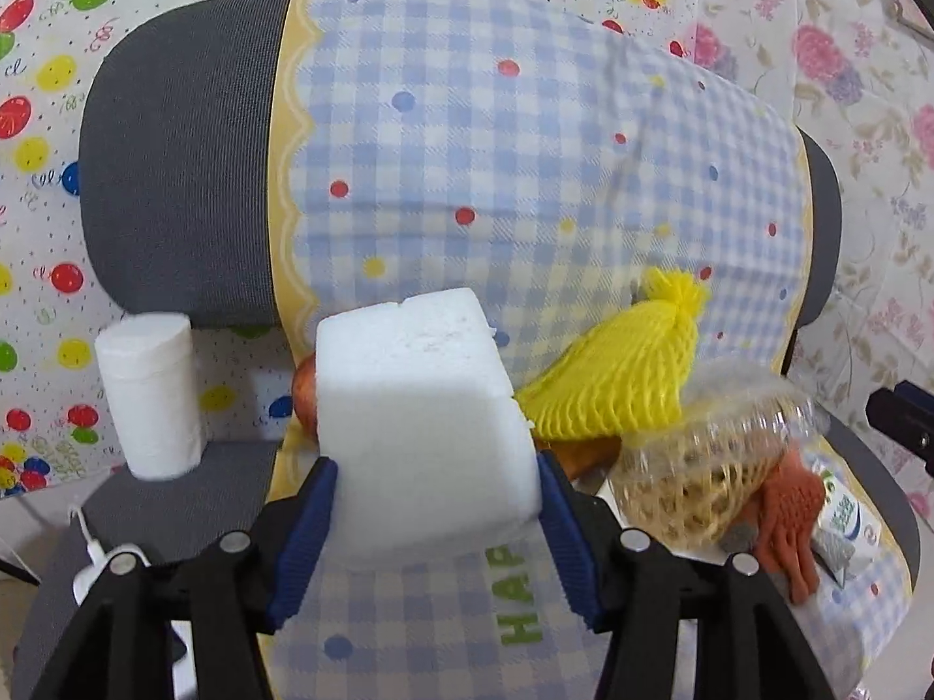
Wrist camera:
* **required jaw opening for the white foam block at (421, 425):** 65 millimetres.
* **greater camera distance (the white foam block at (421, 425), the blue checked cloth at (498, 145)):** The blue checked cloth.
